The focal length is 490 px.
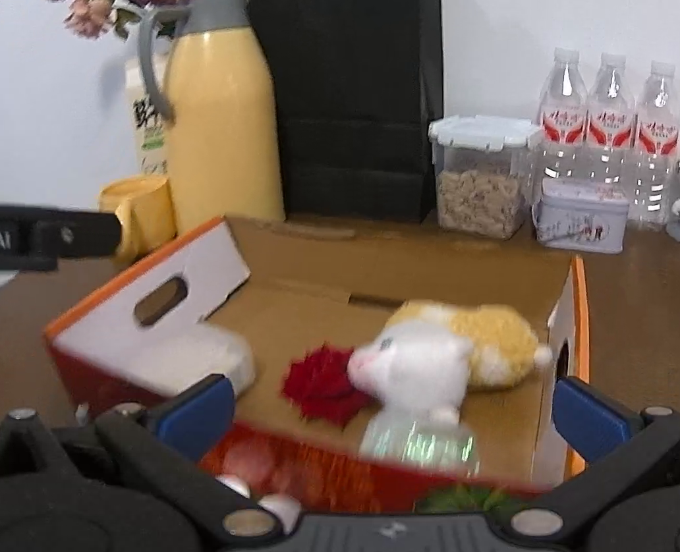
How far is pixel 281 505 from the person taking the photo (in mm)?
244

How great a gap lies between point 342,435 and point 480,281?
0.173 meters

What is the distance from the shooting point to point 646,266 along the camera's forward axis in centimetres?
47.1

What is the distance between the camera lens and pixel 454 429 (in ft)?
0.749

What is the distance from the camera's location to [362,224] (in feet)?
2.031

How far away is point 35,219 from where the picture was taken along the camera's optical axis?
13.8 cm

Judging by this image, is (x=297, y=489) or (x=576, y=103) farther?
(x=576, y=103)

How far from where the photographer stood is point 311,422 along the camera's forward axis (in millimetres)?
315

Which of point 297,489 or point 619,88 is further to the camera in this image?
point 619,88

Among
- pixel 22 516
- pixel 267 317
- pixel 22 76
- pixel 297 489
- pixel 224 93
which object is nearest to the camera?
pixel 22 516

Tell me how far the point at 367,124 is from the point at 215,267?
0.873 feet

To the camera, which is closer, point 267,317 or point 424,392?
point 424,392

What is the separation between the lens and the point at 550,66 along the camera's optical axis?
0.558 metres

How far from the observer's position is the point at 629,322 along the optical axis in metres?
0.382

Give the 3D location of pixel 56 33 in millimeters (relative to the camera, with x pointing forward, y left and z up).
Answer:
(876, 659, 532)

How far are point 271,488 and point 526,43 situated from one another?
592 mm

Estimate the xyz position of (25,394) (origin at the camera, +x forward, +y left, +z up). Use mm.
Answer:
(344, 268, -99)

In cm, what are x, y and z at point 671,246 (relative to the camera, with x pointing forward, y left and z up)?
(51.2, -41.1, 3.6)

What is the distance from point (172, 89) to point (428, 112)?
303 mm

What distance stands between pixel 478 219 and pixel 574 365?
1.093ft

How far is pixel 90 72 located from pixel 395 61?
71.2 cm

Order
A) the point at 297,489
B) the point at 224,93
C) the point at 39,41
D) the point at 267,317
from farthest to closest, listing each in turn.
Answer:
1. the point at 39,41
2. the point at 224,93
3. the point at 267,317
4. the point at 297,489

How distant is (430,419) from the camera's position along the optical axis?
9.20 inches
